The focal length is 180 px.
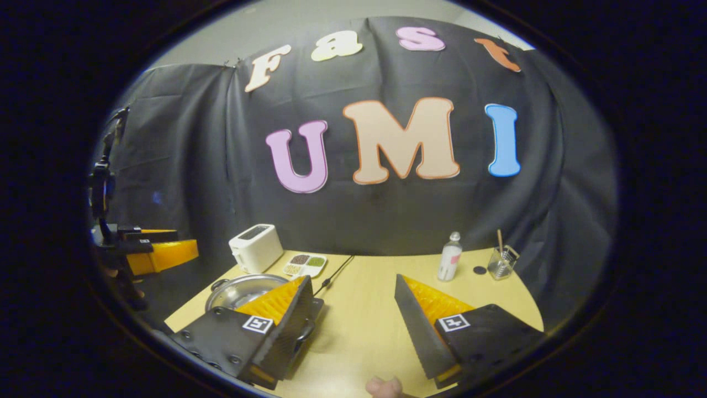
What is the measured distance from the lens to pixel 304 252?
0.761 meters

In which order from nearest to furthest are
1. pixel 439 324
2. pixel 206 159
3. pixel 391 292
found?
pixel 439 324, pixel 391 292, pixel 206 159

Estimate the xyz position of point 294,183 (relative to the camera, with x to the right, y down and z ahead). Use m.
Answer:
(-0.234, -0.090, 0.662)

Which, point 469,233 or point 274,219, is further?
point 274,219

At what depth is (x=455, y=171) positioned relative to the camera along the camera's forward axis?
50.5 cm

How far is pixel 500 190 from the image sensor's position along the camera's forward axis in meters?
0.479

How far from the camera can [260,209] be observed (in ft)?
2.244

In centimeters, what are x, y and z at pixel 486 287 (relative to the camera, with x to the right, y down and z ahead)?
(41.7, 30.0, 38.1)

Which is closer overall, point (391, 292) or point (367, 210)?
point (391, 292)

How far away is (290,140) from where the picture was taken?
604 millimetres

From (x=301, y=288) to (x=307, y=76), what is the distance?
2.501ft

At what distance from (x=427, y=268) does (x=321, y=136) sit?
656 millimetres

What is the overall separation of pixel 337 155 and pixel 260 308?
22.59 inches

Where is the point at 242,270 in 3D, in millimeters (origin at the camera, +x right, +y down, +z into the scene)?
(-453, 304, 563)

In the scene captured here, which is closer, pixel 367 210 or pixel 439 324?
pixel 439 324

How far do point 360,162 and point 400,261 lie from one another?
0.441 metres

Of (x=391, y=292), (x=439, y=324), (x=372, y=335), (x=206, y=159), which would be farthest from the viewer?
(x=206, y=159)

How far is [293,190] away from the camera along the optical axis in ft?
2.208

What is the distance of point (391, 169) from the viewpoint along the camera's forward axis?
1.839 ft

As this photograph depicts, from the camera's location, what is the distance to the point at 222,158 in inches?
22.22

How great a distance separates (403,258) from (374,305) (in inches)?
10.51

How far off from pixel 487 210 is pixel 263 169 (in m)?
0.889

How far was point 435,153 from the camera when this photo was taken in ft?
1.651
